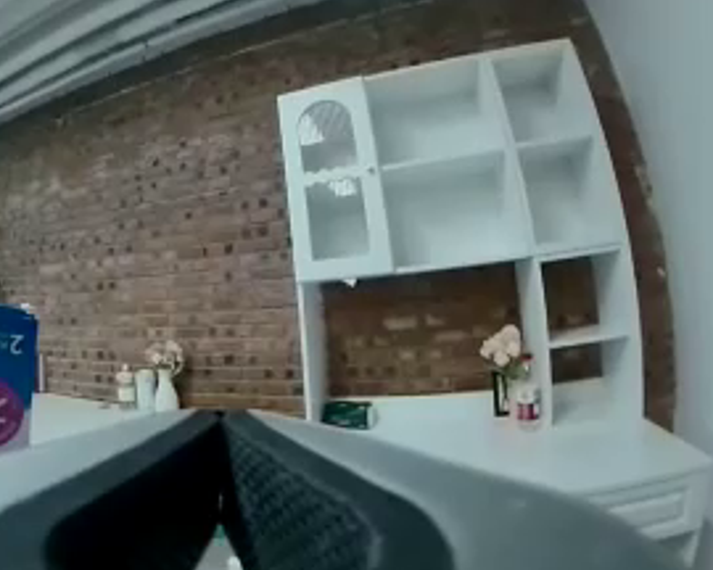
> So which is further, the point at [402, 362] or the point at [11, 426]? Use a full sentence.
Seen from the camera, of the point at [402, 362] and the point at [11, 426] the further one is the point at [402, 362].
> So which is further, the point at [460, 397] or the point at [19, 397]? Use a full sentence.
Seen from the camera, of the point at [460, 397] and the point at [19, 397] the further one is the point at [460, 397].
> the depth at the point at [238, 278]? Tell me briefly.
The point at [238, 278] is at a depth of 163 cm.
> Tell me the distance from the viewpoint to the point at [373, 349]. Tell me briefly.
The point at [373, 349] sits 157 cm from the camera.
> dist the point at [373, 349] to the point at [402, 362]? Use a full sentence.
The 3D distance between the point at [373, 349] and the point at [402, 362] comes to 12 cm.
